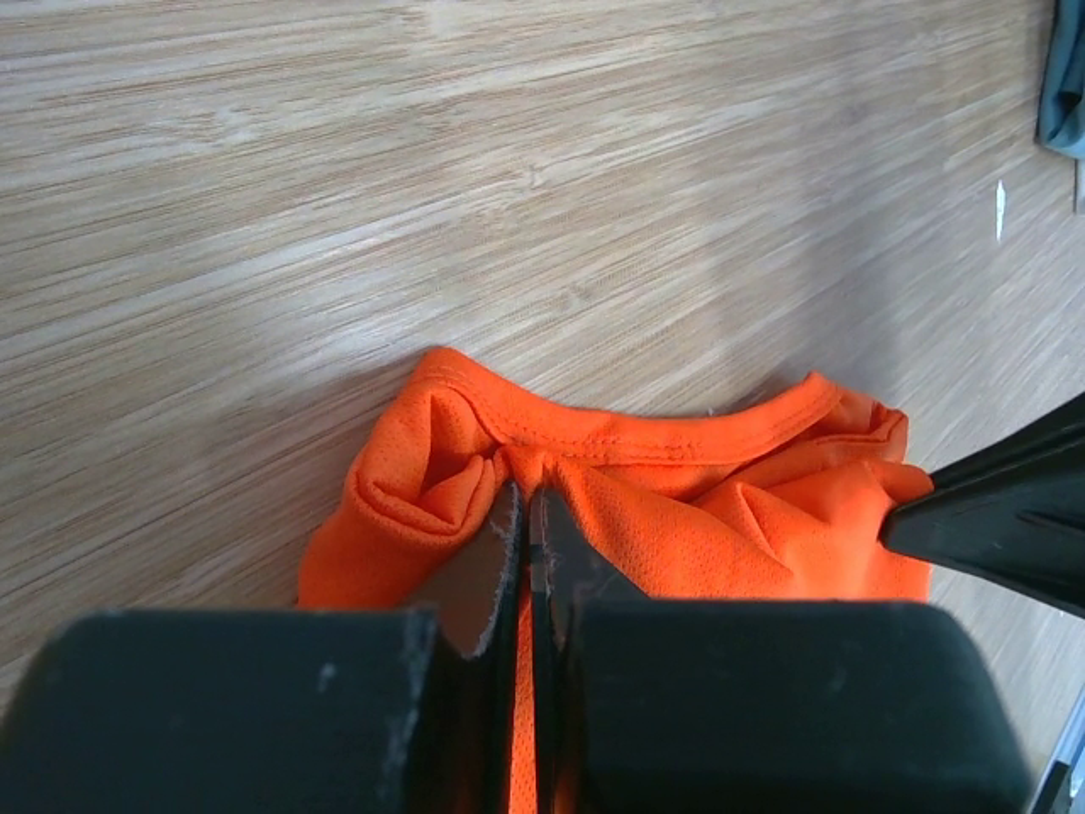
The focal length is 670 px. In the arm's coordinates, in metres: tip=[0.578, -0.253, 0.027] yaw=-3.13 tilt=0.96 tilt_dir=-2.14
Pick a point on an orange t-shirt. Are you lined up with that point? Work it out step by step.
Orange t-shirt: pixel (763, 501)
Where the gripper would land if lowered straight down: (512, 487)
Error right in the image ≈ 0.063 m
Error up in the image ≈ -0.009 m
Image right, in the arm's axes = (cos(yaw), sin(yaw)) = (cos(-3.13), sin(-3.13)) = (-1.000, -0.012)
Image up, in the arm's axes = (-sin(yaw), cos(yaw)) = (0.012, -1.000)
Move = error right × image right + error up × image up = 0.063 × (-1.000, -0.012) + (-0.009) × (0.012, -1.000) = (-0.063, 0.008) m
Target = tip + move = (0.578, -0.253) + (-0.063, 0.008) = (0.515, -0.245) m
Distance to move = √((-0.063)² + 0.008²) = 0.064 m
Lined up (within 0.02 m)? 0.064 ≥ 0.02, so no
